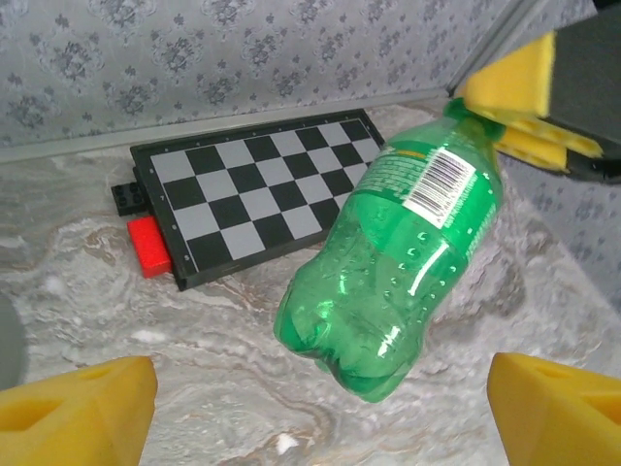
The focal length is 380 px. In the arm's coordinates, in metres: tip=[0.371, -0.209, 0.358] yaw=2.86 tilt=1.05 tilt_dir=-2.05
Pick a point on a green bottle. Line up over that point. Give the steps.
Green bottle: pixel (398, 262)
Spot straight below the gripper: (211, 450)
Gap right in the picture ≈ 0.037 m
Gap up in the picture ≈ 0.047 m
Picture right, in the arm's axes = (cos(yaw), sin(yaw)) = (cos(2.86), sin(2.86)) = (-0.961, 0.278)
Picture up, in the arm's axes = (-sin(yaw), cos(yaw)) = (-0.278, -0.961)
Move = gap right × picture right + gap up × picture up = 0.037 × (-0.961, 0.278) + 0.047 × (-0.278, -0.961) = (-0.049, -0.035) m
Target = tip + move = (0.371, -0.209) + (-0.049, -0.035) = (0.322, -0.244) m
Distance to move = √((-0.049)² + (-0.035)²) = 0.060 m
Already lined up (within 0.02 m)? 0.060 ≥ 0.02, so no
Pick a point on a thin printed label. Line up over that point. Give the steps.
Thin printed label: pixel (437, 184)
Spot straight below the gripper: (211, 450)
Gap right in the picture ≈ 0.049 m
Gap up in the picture ≈ 0.076 m
Picture right, in the arm's axes = (cos(yaw), sin(yaw)) = (cos(2.86), sin(2.86)) = (-0.961, 0.278)
Picture up, in the arm's axes = (-sin(yaw), cos(yaw)) = (-0.278, -0.961)
Move = gap right × picture right + gap up × picture up = 0.049 × (-0.961, 0.278) + 0.076 × (-0.278, -0.961) = (-0.068, -0.059) m
Target = tip + move = (0.371, -0.209) + (-0.068, -0.059) = (0.303, -0.268) m
Distance to move = √((-0.068)² + (-0.059)²) = 0.090 m
Already lined up (within 0.02 m)? 0.090 ≥ 0.02, so no
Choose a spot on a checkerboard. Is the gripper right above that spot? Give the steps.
Checkerboard: pixel (252, 199)
Spot straight below the gripper: (211, 450)
Gap right in the picture ≈ 0.008 m
Gap up in the picture ≈ 0.268 m
Picture right, in the arm's axes = (cos(yaw), sin(yaw)) = (cos(2.86), sin(2.86)) = (-0.961, 0.278)
Picture up, in the arm's axes = (-sin(yaw), cos(yaw)) = (-0.278, -0.961)
Move = gap right × picture right + gap up × picture up = 0.008 × (-0.961, 0.278) + 0.268 × (-0.278, -0.961) = (-0.082, -0.255) m
Target = tip + move = (0.371, -0.209) + (-0.082, -0.255) = (0.289, -0.464) m
Distance to move = √((-0.082)² + (-0.255)²) = 0.268 m
Lined up (within 0.02 m)? 0.268 ≥ 0.02, so no
